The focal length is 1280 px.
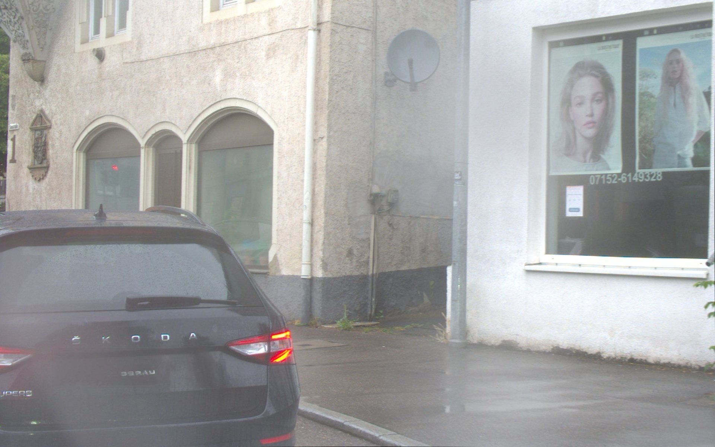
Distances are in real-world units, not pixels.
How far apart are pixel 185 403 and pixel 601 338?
7585 mm

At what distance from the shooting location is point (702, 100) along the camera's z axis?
38.0 feet

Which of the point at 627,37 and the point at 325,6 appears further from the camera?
the point at 325,6

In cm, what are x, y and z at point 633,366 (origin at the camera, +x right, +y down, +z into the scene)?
(257, 135, 1177)

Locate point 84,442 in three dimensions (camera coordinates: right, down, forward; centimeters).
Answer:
(-108, 88, 508)

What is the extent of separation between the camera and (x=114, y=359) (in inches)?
201

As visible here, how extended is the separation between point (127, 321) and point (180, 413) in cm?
45

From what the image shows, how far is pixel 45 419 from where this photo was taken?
16.6 ft

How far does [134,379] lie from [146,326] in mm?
214

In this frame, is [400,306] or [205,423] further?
[400,306]

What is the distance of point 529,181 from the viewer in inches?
507

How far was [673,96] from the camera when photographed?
38.8 feet

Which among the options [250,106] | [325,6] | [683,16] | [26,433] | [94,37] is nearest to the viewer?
[26,433]

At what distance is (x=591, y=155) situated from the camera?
41.2ft

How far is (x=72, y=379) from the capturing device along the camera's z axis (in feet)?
16.5

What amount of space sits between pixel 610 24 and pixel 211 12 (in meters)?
7.19

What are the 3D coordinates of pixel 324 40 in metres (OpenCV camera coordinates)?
(-0.37, -2.16, 15.56)

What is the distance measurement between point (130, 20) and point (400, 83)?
6.02 metres

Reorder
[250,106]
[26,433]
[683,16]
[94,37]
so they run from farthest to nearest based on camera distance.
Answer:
[94,37], [250,106], [683,16], [26,433]

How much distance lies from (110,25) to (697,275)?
1207 centimetres

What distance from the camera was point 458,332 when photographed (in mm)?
13515

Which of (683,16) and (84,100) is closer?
(683,16)

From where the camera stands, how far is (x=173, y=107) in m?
18.8
